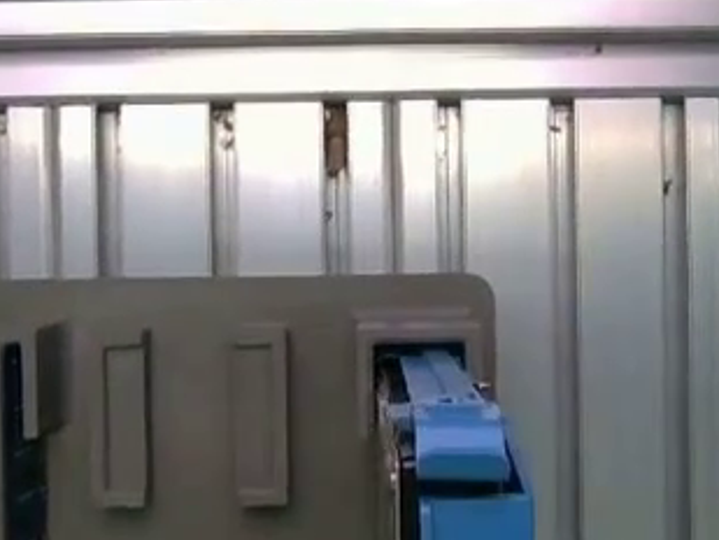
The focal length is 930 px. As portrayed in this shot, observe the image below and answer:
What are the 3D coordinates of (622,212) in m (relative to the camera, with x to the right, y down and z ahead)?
(0.094, -0.020, 0.326)

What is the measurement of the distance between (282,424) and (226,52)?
0.430 feet

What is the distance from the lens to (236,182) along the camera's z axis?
32.7 cm

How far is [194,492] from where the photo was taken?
31.9cm

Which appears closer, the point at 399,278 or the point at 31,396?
the point at 31,396

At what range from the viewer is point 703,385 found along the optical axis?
1.075 ft

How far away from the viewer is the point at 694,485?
0.329 metres

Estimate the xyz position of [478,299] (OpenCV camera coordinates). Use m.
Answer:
(0.041, 0.010, 0.320)

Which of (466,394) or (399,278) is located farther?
(399,278)

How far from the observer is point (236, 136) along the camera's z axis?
1.070 feet

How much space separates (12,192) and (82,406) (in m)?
0.079

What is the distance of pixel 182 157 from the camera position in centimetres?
32.6

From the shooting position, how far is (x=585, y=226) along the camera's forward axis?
1.070 ft

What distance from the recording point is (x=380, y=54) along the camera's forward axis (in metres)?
0.326

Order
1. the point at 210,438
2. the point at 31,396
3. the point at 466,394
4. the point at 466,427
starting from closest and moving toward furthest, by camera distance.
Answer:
the point at 466,427 < the point at 466,394 < the point at 31,396 < the point at 210,438

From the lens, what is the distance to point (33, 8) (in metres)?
0.323

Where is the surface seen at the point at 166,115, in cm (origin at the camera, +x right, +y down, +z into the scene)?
(-6.8, -5.5, 32.6)

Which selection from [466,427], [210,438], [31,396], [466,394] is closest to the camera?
[466,427]

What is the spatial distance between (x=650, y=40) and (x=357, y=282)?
5.36 inches

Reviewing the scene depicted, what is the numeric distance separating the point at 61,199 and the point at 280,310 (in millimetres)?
88

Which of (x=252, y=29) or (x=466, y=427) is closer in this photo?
(x=466, y=427)

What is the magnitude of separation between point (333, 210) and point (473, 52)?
0.075 metres

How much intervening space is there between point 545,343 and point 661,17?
0.402 feet
